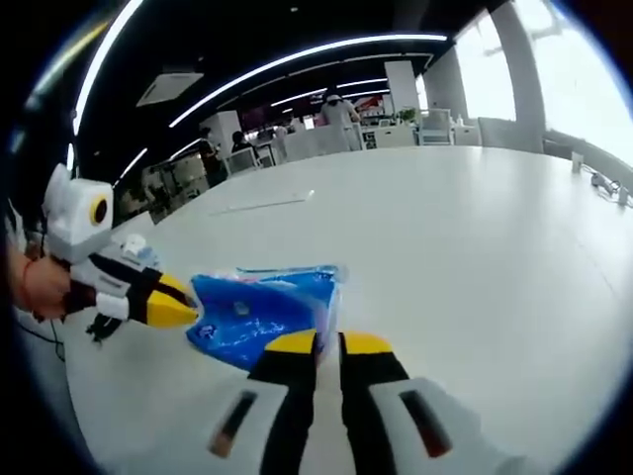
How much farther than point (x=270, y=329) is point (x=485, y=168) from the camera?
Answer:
about 25.1 centimetres
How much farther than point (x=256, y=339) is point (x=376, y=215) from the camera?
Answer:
about 15.1 centimetres
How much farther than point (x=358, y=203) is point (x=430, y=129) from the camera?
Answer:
about 184.0 centimetres
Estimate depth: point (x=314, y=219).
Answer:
about 32.2 centimetres
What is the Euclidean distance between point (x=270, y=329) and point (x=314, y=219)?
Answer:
about 20.6 centimetres
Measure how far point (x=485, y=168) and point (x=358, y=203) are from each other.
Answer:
about 38.1 centimetres
